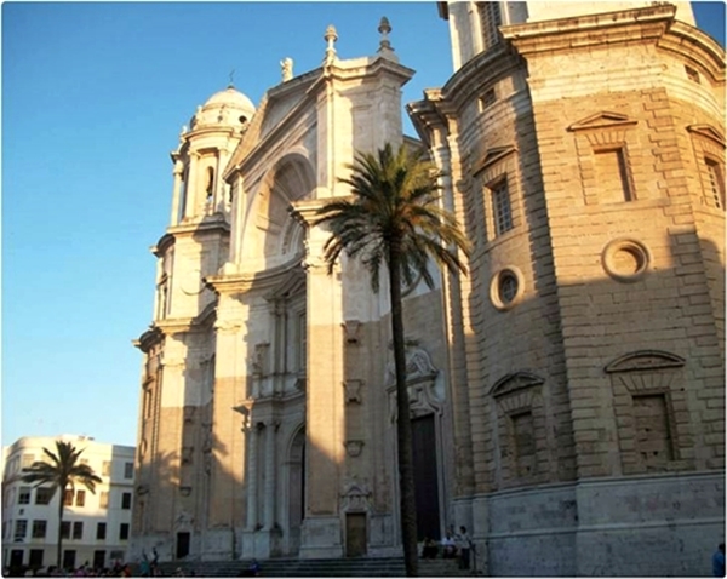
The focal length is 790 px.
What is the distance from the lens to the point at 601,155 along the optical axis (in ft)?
73.0

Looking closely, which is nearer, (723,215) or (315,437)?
(723,215)

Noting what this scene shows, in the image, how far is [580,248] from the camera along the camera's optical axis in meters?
21.1

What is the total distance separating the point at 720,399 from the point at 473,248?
27.9 ft

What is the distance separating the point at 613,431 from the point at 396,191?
8.21 m

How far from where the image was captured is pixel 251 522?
113 feet

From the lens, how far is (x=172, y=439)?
44.0m

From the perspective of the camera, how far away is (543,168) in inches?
869

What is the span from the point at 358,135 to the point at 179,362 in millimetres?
19507

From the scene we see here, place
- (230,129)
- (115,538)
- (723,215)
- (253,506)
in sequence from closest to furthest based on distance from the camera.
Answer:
(723,215), (253,506), (230,129), (115,538)

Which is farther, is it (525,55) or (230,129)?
(230,129)

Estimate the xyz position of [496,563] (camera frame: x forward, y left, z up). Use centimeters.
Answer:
(2091, -351, -727)

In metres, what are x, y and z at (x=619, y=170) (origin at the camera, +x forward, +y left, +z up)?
(21.91, -7.11, 3.31)

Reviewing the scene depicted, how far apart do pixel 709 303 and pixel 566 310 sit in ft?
11.4

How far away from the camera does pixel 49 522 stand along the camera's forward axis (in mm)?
71875

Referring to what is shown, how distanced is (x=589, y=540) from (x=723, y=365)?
539cm

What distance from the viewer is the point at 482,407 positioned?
22.9 meters

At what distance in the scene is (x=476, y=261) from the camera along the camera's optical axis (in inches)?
952

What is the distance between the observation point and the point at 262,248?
4056cm

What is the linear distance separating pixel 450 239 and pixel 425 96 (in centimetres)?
679

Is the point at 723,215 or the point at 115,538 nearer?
the point at 723,215

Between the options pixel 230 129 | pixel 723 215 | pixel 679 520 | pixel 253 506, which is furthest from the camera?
pixel 230 129

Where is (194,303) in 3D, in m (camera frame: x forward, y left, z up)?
(47.50, 10.17, -0.84)
